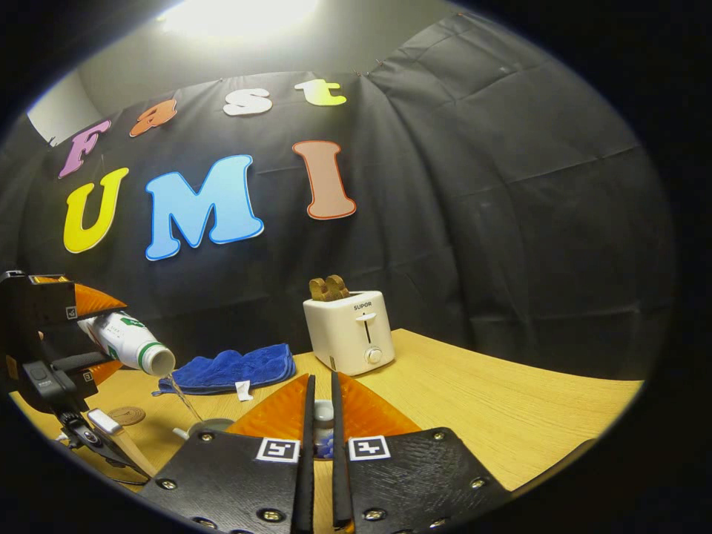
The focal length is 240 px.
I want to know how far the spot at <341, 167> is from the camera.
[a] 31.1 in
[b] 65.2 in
a
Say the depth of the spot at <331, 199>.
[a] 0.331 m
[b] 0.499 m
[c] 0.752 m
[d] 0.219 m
c
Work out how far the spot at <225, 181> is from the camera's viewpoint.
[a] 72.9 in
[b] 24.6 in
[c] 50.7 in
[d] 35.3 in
b
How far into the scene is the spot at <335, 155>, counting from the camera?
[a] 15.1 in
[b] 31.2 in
b
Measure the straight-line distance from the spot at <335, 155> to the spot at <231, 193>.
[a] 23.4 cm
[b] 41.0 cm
b
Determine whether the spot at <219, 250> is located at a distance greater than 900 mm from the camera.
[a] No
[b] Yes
a
